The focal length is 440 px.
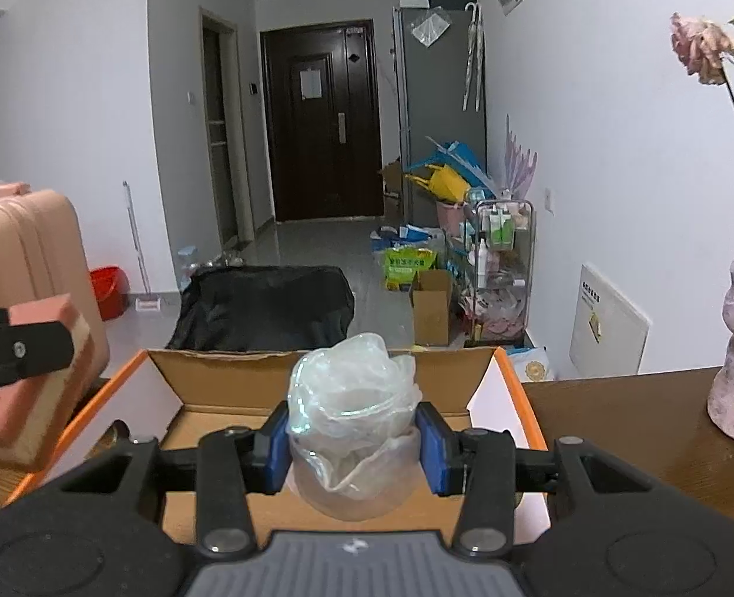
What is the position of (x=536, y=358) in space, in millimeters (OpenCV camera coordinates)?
(587, 204, 1424)

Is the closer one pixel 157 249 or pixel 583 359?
pixel 583 359

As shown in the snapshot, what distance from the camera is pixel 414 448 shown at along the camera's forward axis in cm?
12.0

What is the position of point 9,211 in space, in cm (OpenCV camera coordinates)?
(-32.2, -8.1, 29.2)

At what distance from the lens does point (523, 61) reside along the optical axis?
1663mm

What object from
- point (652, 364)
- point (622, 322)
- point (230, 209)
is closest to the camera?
point (652, 364)

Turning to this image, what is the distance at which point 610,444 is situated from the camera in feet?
1.060

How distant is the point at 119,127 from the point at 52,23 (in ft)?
3.452

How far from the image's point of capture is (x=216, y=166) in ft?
11.122

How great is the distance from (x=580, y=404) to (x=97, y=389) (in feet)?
1.714

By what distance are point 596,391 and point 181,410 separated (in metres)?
0.421

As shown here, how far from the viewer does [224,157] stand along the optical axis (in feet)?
11.743

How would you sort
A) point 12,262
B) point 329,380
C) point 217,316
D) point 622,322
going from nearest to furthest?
point 329,380 → point 12,262 → point 622,322 → point 217,316

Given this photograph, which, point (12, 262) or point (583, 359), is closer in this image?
point (12, 262)

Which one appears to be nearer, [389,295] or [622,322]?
[622,322]

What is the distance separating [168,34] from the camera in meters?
2.257

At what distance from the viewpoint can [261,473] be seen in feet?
0.300

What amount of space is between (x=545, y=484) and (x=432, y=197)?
2.700m

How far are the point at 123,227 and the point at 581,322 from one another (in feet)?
8.533

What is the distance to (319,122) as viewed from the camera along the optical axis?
14.054 ft

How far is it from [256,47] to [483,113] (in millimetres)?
2741

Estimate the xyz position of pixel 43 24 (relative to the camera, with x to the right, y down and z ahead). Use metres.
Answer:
(-2.182, -1.890, 1.915)

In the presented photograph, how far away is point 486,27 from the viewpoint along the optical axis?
2217mm
